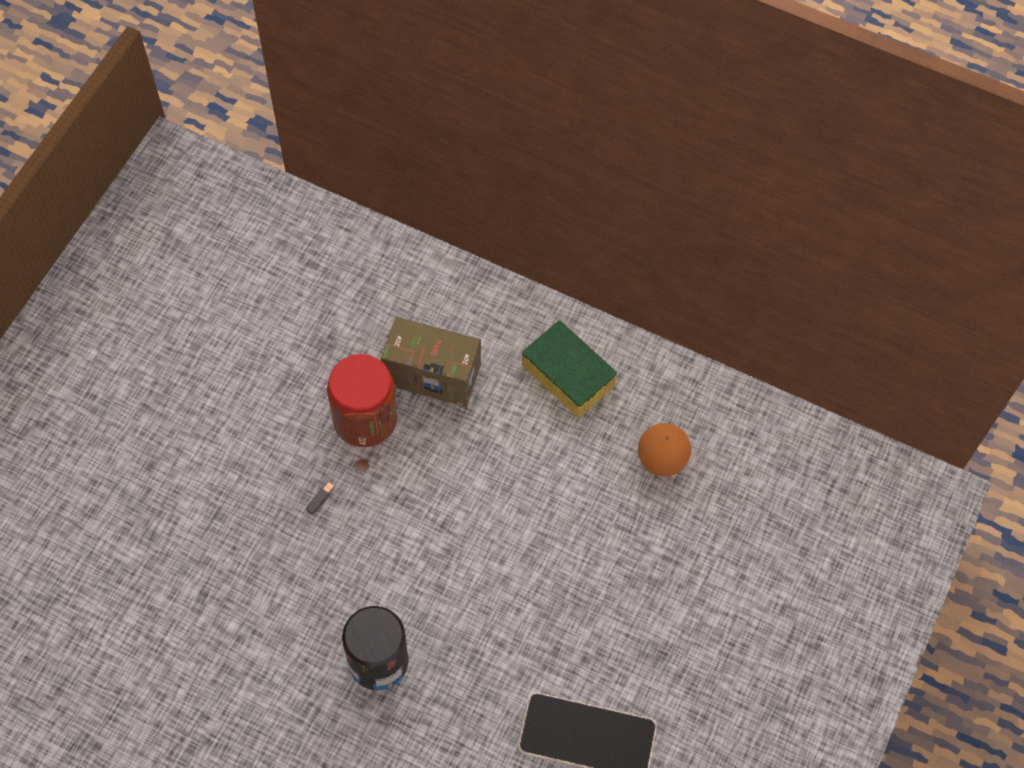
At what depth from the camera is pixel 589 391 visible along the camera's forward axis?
7.138 ft

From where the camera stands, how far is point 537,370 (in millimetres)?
2198

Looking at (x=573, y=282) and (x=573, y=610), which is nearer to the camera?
(x=573, y=610)

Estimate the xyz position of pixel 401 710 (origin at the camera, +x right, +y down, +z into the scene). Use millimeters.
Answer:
(-134, 396, 2028)

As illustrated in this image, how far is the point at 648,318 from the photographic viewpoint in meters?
2.839

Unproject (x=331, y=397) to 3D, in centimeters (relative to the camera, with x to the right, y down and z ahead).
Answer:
(-22.7, 1.7, 209.9)

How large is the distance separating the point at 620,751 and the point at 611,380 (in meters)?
0.484

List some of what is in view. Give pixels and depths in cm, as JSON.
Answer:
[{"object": "jar", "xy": [362, 400], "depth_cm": 208.0}, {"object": "sponge", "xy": [568, 368], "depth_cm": 219.0}]

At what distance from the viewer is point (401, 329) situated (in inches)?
85.24

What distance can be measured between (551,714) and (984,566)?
117.6 centimetres

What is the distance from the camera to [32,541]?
2.115m

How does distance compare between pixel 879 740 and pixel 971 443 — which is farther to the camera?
pixel 971 443

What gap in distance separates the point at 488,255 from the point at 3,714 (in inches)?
48.57

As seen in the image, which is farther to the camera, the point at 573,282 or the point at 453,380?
the point at 573,282

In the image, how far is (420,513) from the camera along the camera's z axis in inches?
84.24

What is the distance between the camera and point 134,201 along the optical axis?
91.95 inches

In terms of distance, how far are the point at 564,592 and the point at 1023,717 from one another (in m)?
1.089

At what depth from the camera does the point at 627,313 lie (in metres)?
2.858
